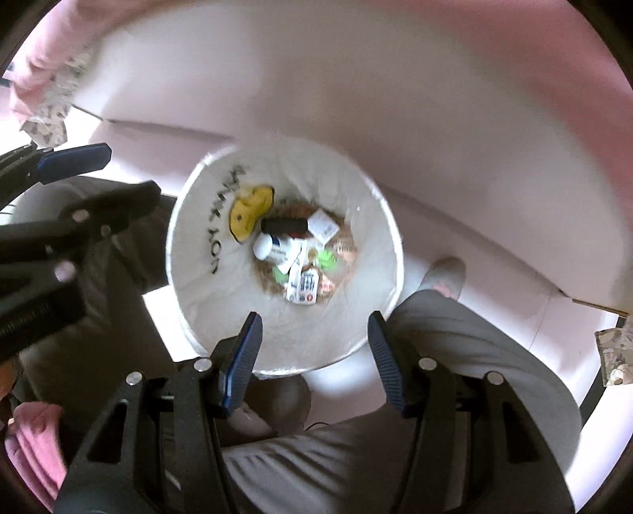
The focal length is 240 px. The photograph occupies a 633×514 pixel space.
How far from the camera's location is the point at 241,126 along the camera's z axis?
17.61 inches

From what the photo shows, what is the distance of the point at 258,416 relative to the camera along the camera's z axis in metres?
0.261

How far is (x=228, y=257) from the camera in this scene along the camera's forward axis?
36.5 centimetres

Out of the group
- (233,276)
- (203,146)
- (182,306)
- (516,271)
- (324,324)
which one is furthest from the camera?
(203,146)

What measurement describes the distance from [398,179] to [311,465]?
44.9 cm

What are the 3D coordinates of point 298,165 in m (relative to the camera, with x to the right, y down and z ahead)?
(-0.017, -0.108, 0.264)

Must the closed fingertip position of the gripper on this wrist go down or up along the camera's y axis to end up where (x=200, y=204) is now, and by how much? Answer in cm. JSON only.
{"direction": "up", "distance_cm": 10.3}

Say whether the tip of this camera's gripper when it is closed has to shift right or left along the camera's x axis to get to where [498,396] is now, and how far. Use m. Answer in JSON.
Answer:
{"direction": "right", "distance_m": 0.059}

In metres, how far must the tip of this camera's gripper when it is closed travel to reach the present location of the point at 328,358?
0.115

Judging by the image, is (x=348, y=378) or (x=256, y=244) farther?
(x=348, y=378)

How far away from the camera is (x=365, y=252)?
1.150 feet

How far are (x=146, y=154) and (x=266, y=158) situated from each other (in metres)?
0.572

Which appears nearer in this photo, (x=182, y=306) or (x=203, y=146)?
(x=182, y=306)

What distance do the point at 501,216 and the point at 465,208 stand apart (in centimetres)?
7.9

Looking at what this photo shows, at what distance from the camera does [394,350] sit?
86 mm

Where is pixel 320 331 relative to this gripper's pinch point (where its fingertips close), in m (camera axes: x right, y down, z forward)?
(0.009, 0.060, 0.185)

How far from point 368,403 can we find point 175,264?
1.741ft

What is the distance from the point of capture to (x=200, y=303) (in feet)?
0.912

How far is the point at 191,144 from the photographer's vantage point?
0.531m

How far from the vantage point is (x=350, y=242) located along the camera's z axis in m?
0.476

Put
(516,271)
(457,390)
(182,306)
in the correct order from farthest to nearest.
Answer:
(516,271), (182,306), (457,390)

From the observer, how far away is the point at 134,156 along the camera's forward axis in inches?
22.04

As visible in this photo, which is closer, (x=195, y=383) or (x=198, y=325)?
(x=195, y=383)

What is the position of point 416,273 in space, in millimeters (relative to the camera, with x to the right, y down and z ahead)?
(215, 29, 474)

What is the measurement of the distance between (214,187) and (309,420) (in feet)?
1.910

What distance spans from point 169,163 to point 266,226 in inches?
15.11

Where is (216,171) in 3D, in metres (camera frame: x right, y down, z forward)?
(-0.112, -0.101, 0.253)
